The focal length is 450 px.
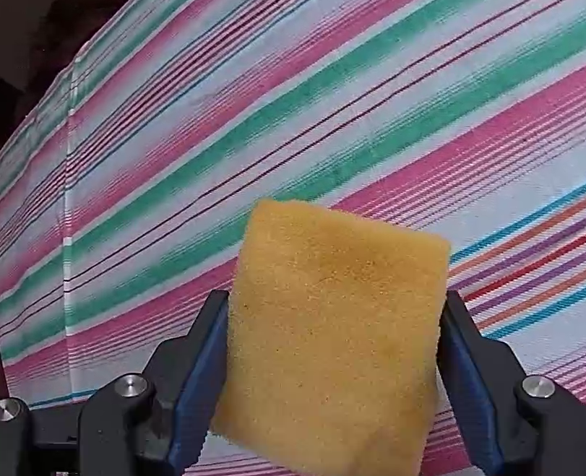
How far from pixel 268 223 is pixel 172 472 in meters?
0.071

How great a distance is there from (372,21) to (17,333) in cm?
36.7

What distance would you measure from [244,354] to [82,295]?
201mm

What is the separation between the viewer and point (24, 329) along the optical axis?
0.320 meters

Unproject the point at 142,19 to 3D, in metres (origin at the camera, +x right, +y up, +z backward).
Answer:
(-0.120, 0.163, -0.299)

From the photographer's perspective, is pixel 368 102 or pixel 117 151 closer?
pixel 368 102

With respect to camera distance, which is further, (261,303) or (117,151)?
(117,151)

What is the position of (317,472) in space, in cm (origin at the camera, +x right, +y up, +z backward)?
(0.5, -6.0, -10.2)

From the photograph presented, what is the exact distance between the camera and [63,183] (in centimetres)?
31.5

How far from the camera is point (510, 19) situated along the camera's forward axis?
0.142 metres

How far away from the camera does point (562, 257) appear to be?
122mm

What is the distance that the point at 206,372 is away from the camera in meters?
0.095

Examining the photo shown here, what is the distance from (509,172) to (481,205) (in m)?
0.015

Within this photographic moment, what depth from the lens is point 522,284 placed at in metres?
0.129

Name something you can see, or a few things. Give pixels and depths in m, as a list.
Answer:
- yellow sponge (336, 342): 0.106 m

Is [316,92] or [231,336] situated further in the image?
[316,92]

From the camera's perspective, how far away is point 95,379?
0.247 meters

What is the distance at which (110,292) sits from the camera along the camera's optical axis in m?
0.252
